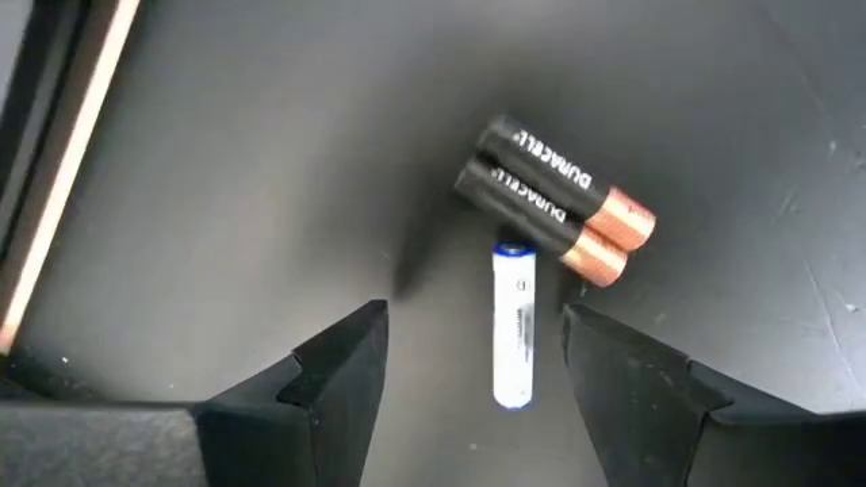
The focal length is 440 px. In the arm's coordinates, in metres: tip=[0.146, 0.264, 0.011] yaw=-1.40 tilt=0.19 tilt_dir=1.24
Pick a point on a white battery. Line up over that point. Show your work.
White battery: pixel (513, 325)
Where the gripper would land: (479, 315)
Gap right in the image ≈ 0.008 m
Gap up in the image ≈ 0.002 m
Image right, in the arm's axes = (cos(yaw), sin(yaw)) = (cos(-1.40), sin(-1.40)) = (0.170, -0.985)
Image up, in the arm's axes = (-sin(yaw), cos(yaw)) = (0.985, 0.170)
Move = gap right × image right + gap up × image up = 0.008 × (0.170, -0.985) + 0.002 × (0.985, 0.170) = (0.003, -0.008) m
New position = tip + move = (0.146, 0.264) + (0.003, -0.008) = (0.149, 0.256) m
Length of the move = √(0.003² + (-0.008)²) = 0.009 m
Lined up to begin with (within 0.02 m)? 0.009 < 0.02, so yes
